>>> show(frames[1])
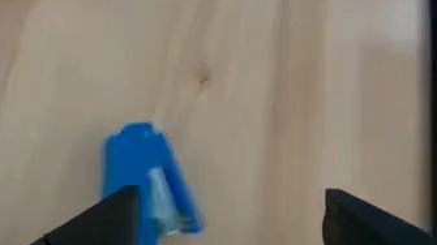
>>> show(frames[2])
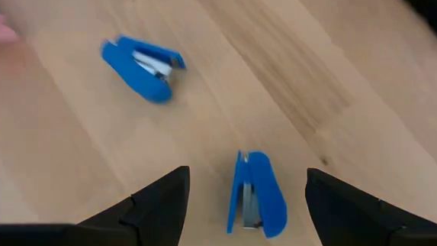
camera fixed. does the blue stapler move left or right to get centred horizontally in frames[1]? Right.
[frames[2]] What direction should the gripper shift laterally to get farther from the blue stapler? Right.
